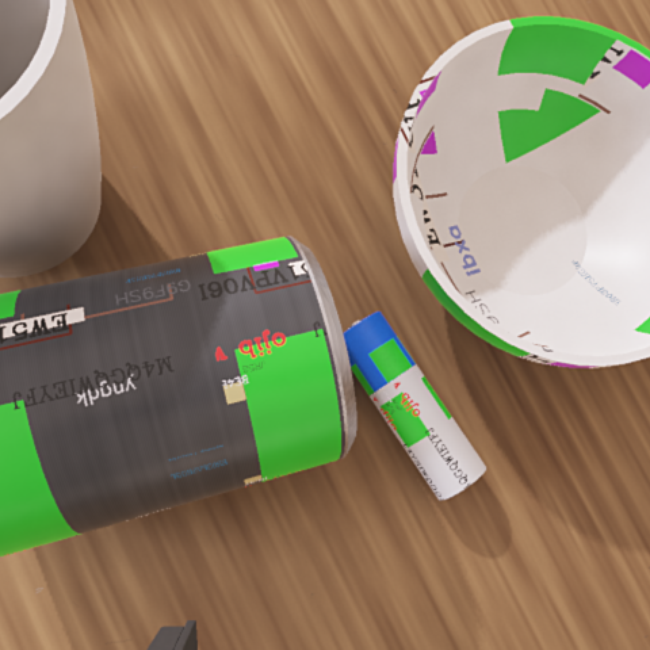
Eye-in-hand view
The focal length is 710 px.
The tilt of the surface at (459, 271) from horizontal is 36°.
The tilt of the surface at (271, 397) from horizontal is 27°.
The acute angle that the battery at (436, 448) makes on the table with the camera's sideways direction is 56°.
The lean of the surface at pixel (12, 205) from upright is 4°.
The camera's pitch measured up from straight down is 14°.
